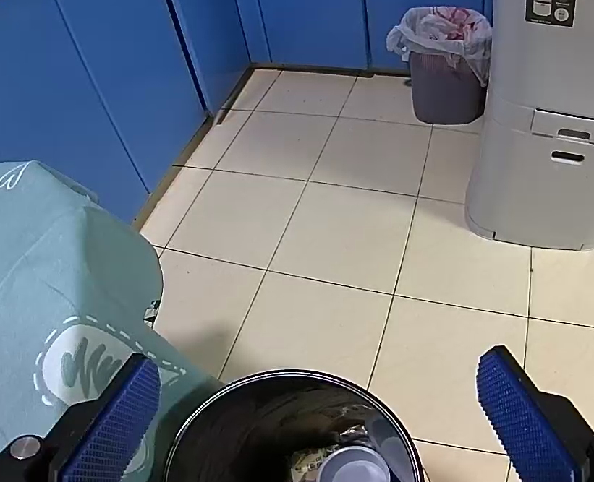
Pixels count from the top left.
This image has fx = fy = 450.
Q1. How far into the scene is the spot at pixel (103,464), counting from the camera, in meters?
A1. Approximately 0.079 m.

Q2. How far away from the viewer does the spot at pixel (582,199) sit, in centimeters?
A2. Approximately 80.4 cm.

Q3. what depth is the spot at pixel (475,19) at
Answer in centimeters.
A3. Approximately 111.9 cm.

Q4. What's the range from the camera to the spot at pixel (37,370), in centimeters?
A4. Approximately 26.0 cm.

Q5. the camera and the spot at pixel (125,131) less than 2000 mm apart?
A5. Yes.

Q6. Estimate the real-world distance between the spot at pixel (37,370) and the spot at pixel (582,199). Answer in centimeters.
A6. Approximately 97.1 cm.

